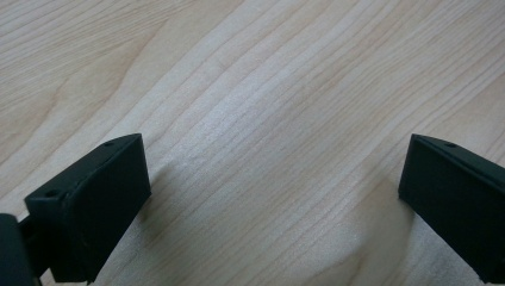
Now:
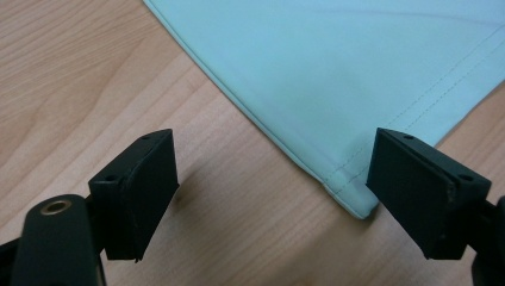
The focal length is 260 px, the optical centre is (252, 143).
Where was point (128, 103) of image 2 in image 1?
[156, 81]
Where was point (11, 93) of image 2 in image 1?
[28, 73]
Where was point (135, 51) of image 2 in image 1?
[159, 31]
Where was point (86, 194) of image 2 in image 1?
hidden
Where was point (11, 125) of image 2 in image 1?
[30, 105]
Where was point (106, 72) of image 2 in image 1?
[130, 51]
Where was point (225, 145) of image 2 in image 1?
[263, 122]
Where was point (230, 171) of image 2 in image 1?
[270, 146]
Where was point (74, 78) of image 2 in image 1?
[96, 57]
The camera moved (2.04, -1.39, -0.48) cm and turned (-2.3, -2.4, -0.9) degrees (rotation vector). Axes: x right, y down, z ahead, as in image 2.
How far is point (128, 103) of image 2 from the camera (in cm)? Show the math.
In image 1: (156, 81)
Lens distortion: small
Corrected for the turn = (156, 81) rotated by (2.3, 2.4, 0.9) degrees = (168, 69)
Shift in x = 168 - 128 = 40 px
Pixels from centre = 168 - 252 = -84 px
Depth = (focal length * move right - pixels from centre * move ahead) / shift = (260 * 2.04 - (-84) * (-0.48)) / 40 = (530.4 - 40.32) / 40 = 490.08 / 40 = 12.3 cm
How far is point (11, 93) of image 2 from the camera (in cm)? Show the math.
In image 1: (28, 73)
Lens distortion: small
Corrected for the turn = (28, 73) rotated by (2.3, 2.4, 0.9) degrees = (45, 61)
Shift in x = 45 - 11 = 34 px
Pixels from centre = 45 - 252 = -207 px
Depth = (focal length * move right - pixels from centre * move ahead) / shift = (260 * 2.04 - (-207) * (-0.48)) / 34 = (530.4 - 99.36) / 34 = 431.04 / 34 = 12.7 cm
